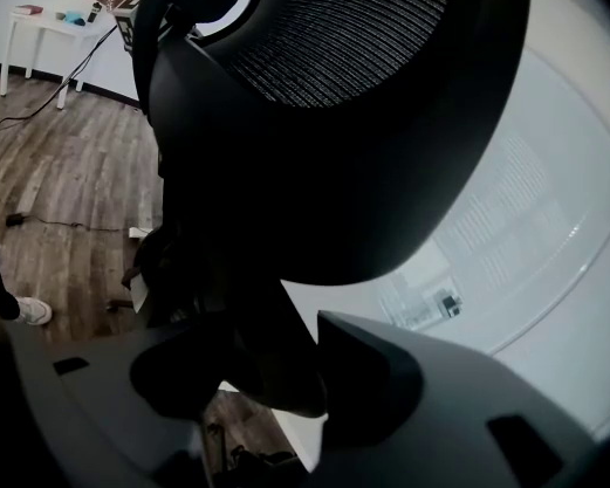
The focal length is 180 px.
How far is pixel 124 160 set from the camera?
92.9 cm

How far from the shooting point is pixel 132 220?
0.862 m

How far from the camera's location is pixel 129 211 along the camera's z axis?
858mm

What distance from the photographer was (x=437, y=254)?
566mm

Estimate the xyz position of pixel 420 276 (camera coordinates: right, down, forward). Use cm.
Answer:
(41.9, 12.3, 59.1)

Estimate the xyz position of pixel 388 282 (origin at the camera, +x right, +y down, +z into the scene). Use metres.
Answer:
(0.315, 0.148, 0.647)

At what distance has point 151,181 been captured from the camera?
43.19 inches

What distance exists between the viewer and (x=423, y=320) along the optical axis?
1.869 ft

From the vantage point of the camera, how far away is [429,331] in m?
0.554

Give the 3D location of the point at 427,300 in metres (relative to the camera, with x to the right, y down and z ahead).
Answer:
(0.443, 0.206, 0.573)

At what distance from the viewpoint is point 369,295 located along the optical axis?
646 mm

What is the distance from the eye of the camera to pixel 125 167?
92.3 cm
